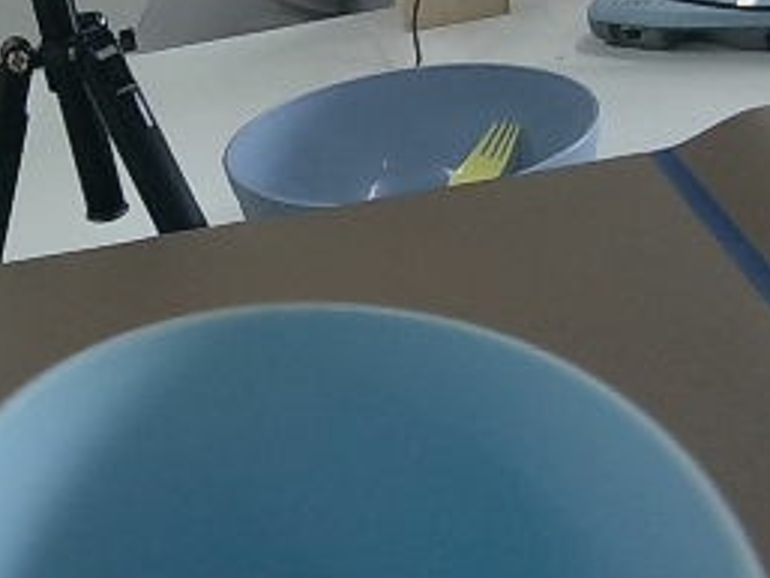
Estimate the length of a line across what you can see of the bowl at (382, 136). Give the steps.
Real span ≈ 19.3 cm
Edge pixels: (227, 161), (593, 100)
Span in pixels = √((593 − 227)² + (161 − 100)²) = 371 px
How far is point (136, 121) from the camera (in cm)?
67.5
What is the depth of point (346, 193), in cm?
78.5
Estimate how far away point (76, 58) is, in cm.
67.8
